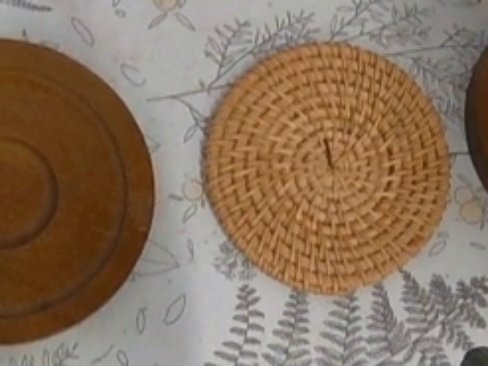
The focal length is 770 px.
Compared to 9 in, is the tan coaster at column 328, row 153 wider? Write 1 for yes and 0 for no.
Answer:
0
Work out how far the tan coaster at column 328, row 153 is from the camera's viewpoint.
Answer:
about 11.8 in
